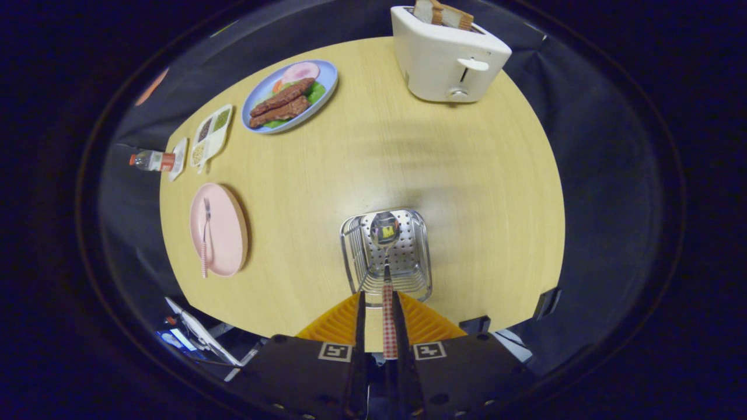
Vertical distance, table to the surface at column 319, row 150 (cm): 0.0
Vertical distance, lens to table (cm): 26.6
